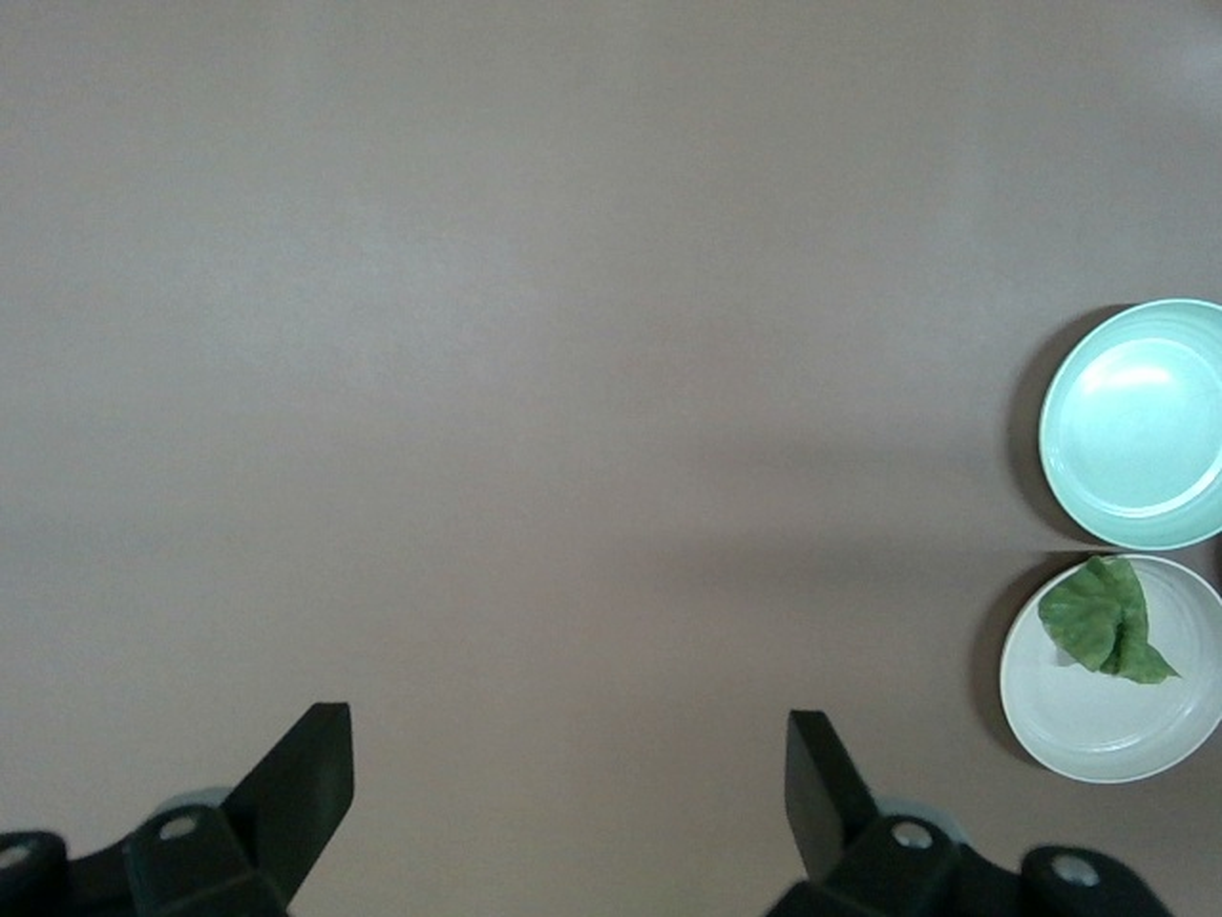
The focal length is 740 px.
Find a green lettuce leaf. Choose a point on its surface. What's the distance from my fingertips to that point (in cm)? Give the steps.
Where the fingertips would meet: pixel (570, 746), depth ≈ 16.4 cm
Green lettuce leaf: pixel (1093, 616), depth ≈ 60.3 cm
Forward = object depth − fingertip depth = 60.3 − 16.4 = 43.9 cm
Right of the fingertips ≈ 40.2 cm
Down from the fingertips ≈ 6.1 cm
Total distance = √(forward² + right² + down²) = √(43.9² + 40.2² + 6.1²) = 59.8 cm
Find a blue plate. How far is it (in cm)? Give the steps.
Location: (1131, 421)
Edges: (1130, 308), (1130, 547)
Span in the image = 547 − 308 = 239 px
Physical span ≈ 19.0 cm
Distance from the camera = focal length × physical span ÷ span in the image = 740 × 19.0 ÷ 239 = 58.8 cm
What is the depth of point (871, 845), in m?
0.105
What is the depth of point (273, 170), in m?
0.568
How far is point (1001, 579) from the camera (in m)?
0.622
